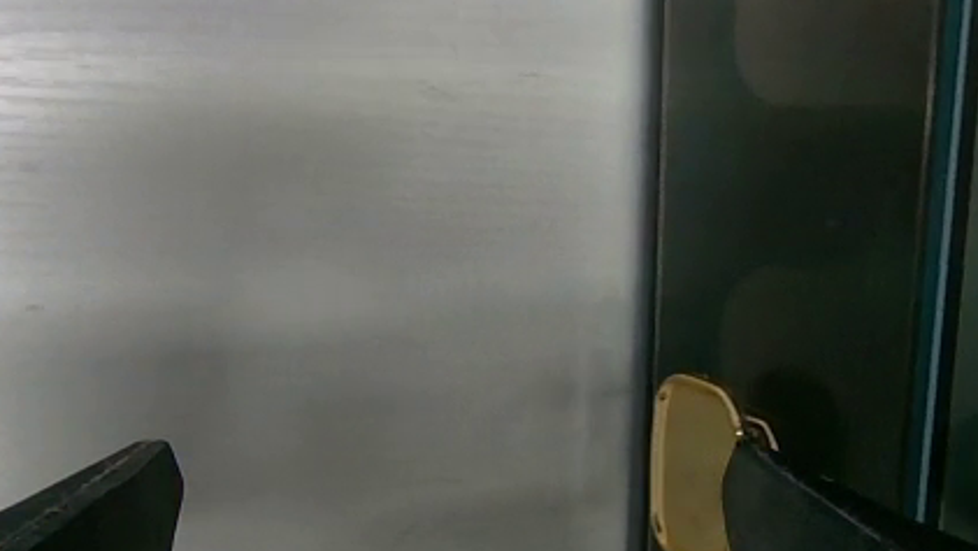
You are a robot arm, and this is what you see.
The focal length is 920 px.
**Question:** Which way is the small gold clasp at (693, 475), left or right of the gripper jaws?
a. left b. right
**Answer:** b

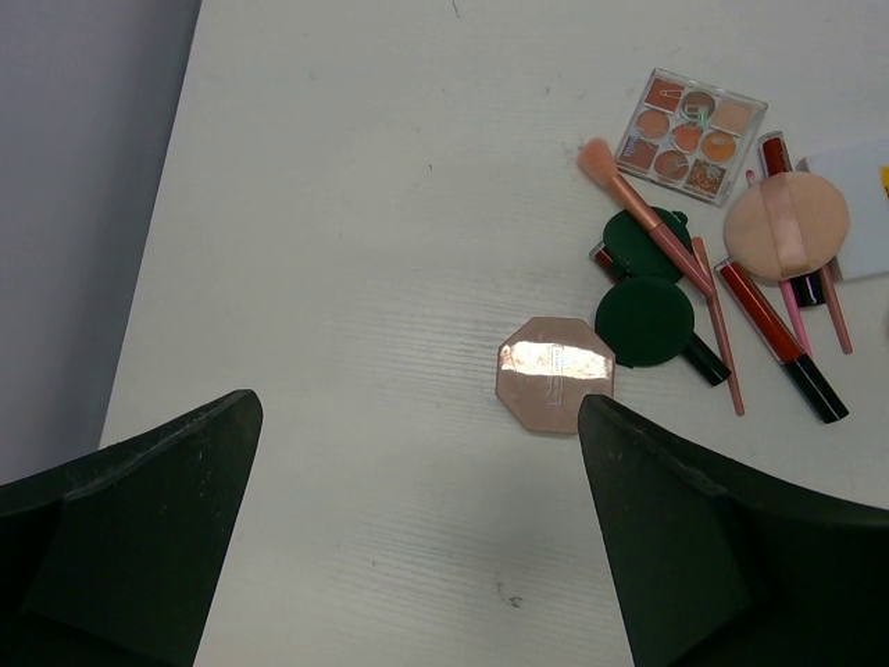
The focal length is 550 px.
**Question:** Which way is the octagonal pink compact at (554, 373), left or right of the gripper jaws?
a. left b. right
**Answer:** b

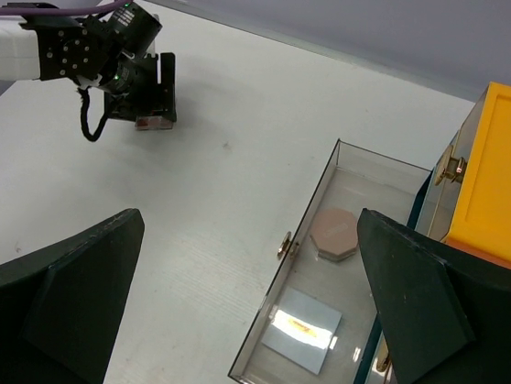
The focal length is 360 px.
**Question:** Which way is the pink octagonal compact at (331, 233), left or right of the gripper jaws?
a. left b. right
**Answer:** b

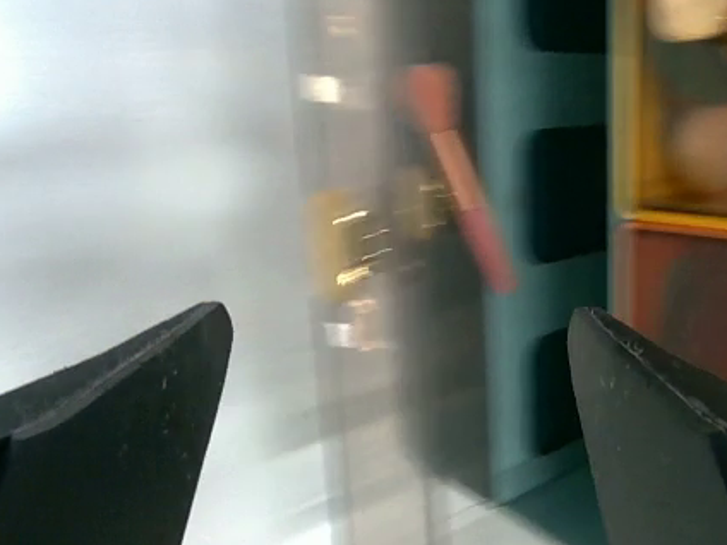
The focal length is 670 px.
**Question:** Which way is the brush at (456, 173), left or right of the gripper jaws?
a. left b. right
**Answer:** b

